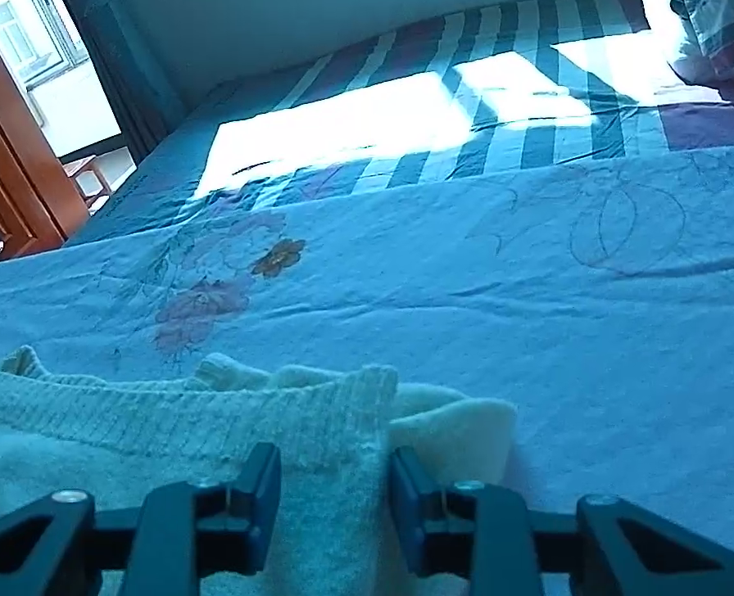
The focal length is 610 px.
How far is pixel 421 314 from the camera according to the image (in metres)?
0.242

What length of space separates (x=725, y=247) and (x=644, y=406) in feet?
0.281

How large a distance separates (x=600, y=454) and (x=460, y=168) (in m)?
0.745

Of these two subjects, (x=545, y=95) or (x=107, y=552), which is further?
(x=545, y=95)

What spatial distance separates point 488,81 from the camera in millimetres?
1117

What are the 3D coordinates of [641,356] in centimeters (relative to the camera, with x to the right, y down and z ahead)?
(9.0, 1.9, 18.5)

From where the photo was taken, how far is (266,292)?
0.295 m

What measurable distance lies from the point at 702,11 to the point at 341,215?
2.658 ft

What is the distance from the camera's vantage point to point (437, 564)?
95mm

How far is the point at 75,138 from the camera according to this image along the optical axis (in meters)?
3.656

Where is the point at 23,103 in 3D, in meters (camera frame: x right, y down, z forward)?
(-1.567, -0.912, 2.386)

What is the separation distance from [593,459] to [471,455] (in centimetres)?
4.3

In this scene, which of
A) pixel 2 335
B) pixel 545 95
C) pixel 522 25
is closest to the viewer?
pixel 2 335

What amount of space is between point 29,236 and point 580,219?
2668 millimetres

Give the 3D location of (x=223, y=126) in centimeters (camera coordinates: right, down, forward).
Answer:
(-35.7, -43.3, 146.1)

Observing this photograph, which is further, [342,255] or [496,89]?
[496,89]

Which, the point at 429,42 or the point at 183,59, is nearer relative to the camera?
the point at 429,42

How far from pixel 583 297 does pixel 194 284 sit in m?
0.207

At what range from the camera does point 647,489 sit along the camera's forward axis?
0.149 meters

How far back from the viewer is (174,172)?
1.309 metres

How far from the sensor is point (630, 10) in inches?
48.39

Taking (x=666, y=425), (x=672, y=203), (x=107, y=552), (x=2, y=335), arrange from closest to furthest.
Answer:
(x=107, y=552)
(x=666, y=425)
(x=672, y=203)
(x=2, y=335)

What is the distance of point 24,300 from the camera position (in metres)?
0.408
